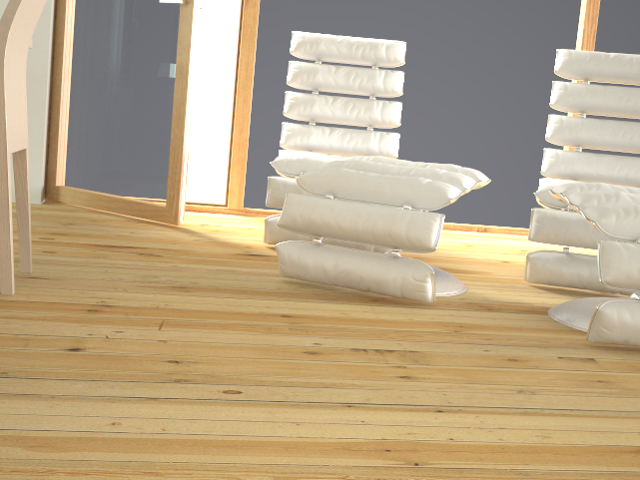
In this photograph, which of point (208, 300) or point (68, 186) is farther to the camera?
point (68, 186)

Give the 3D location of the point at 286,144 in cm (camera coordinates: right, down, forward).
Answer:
(-16, -46, 420)

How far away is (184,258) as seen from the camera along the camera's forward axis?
3.27 m

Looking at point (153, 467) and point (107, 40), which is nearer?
point (153, 467)

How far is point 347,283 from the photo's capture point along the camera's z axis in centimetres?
288

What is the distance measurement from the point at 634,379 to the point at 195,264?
1599mm

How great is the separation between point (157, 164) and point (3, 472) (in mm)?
2835

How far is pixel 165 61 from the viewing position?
4015mm

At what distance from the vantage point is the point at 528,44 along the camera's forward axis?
4.85 meters

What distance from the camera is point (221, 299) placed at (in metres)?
2.65

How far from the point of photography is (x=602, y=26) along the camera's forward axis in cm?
490

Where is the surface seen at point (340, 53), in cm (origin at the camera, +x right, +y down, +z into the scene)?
(10, -91, 430)

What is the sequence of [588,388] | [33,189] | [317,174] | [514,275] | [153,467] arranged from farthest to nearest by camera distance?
[33,189] → [514,275] → [317,174] → [588,388] → [153,467]

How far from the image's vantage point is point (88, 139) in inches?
171

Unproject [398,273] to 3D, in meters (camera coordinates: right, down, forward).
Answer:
(0.25, 0.11, 2.78)

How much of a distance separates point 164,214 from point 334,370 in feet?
7.24

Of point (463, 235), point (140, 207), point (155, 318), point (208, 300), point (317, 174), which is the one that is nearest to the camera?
point (155, 318)

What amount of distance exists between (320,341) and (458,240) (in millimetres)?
2386

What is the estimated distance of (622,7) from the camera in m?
4.90

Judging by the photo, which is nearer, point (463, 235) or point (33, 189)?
point (33, 189)

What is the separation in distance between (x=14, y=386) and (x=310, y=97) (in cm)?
273

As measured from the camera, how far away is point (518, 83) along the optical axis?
4.87 m

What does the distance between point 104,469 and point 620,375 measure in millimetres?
1348
